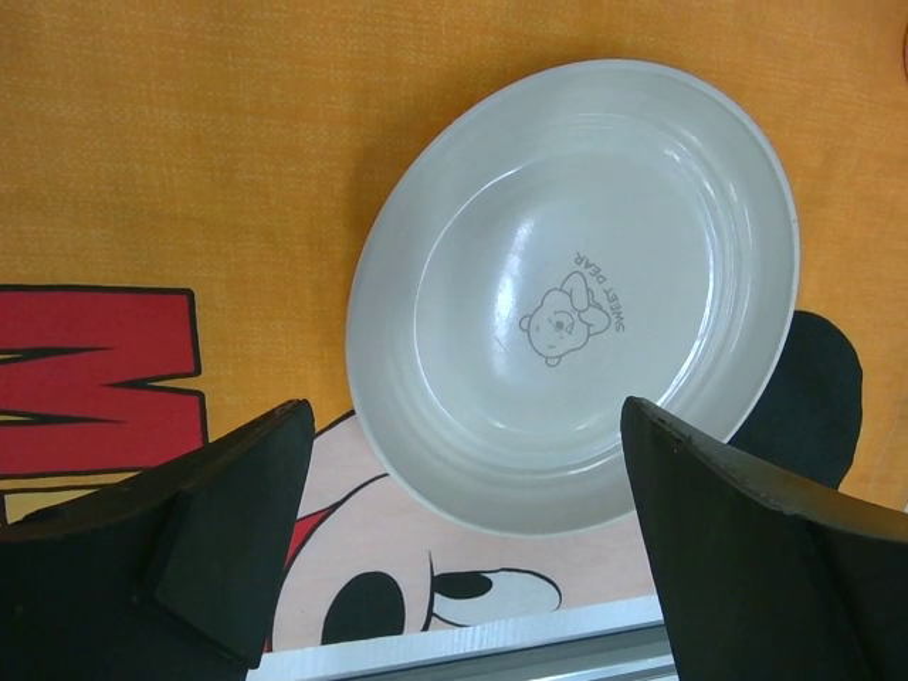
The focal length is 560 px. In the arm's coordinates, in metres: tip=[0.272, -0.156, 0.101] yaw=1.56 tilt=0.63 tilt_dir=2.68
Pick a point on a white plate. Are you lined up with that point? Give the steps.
White plate: at (585, 248)
Where the gripper would land if it went straight down: (410, 335)
Gap right in the image ≈ 0.076 m
Gap up in the image ≈ 0.030 m
Image right, in the arm's axes = (cos(yaw), sin(yaw)) = (cos(1.56), sin(1.56)) = (0.011, 1.000)
Image up, in the arm's axes = (-sin(yaw), cos(yaw)) = (-1.000, 0.011)
Move = gap right * image right + gap up * image up = 0.076 * (0.011, 1.000) + 0.030 * (-1.000, 0.011) = (-0.029, 0.076) m
Target = tip + move = (0.272, -0.156) + (-0.029, 0.076) = (0.243, -0.080) m
Length of the move = sqrt((-0.029)^2 + 0.076^2) = 0.081 m
Lined up (within 0.02 m)? 0.081 >= 0.02, so no
